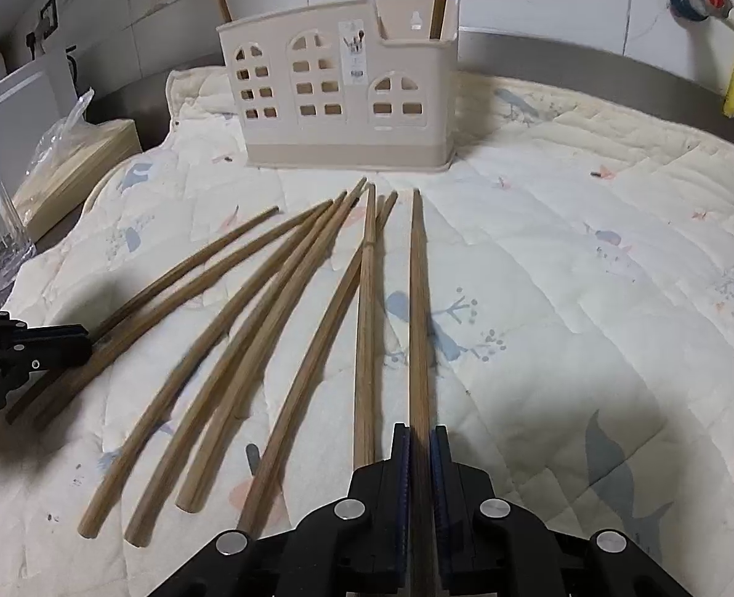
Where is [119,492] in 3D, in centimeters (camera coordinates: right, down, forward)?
(-10.9, 7.7, 12.0)

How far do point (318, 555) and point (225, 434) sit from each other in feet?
0.30

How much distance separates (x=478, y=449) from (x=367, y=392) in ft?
0.15

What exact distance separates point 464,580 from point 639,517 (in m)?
0.09

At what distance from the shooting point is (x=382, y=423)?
13.7 cm

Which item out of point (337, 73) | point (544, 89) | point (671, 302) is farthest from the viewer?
point (544, 89)

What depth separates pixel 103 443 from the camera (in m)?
0.14

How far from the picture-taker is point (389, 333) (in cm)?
16.9

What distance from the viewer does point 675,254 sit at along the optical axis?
0.641 ft

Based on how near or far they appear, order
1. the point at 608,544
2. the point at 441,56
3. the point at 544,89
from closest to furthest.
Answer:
the point at 608,544 → the point at 441,56 → the point at 544,89

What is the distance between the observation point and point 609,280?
182 millimetres

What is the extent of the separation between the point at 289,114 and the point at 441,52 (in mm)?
132

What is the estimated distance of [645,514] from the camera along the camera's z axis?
9.1 centimetres

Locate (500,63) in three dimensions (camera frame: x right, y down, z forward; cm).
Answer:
(11.6, -22.7, 29.2)

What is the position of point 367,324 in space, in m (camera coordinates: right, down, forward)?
(0.000, 0.012, 0.168)

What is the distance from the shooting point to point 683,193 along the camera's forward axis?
24.8 centimetres

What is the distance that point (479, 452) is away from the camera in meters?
0.12

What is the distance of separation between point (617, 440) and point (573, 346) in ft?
0.16

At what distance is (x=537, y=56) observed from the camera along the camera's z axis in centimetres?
27.3

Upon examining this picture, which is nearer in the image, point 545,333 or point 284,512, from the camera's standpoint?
point 284,512

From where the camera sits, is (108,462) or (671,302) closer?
(108,462)

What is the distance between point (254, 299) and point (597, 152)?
31.4 centimetres

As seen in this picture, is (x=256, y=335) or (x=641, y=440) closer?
(x=641, y=440)
